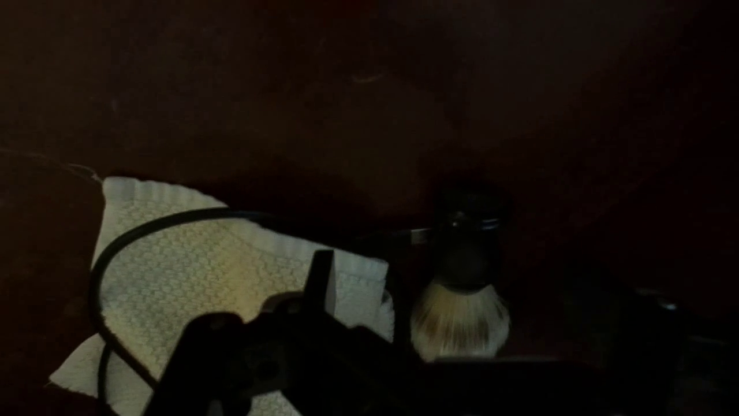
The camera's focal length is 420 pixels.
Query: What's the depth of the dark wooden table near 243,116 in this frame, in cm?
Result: about 18.3 centimetres
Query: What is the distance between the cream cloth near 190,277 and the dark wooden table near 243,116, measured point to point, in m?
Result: about 0.082 metres
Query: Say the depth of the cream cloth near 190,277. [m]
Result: about 0.203 metres
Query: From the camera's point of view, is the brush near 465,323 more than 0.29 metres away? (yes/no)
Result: no
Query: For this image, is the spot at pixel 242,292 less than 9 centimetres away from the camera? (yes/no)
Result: no
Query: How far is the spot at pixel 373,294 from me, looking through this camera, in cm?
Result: about 20.4 centimetres
